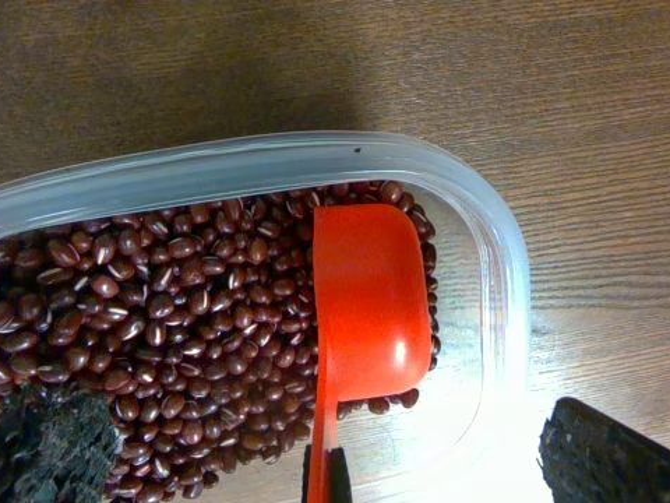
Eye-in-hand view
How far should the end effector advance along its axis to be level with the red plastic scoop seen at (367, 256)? 0.042 metres.
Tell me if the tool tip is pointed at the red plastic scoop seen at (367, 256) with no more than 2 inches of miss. Yes.
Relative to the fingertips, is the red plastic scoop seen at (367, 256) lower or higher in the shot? Higher.
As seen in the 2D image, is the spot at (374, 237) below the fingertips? No.
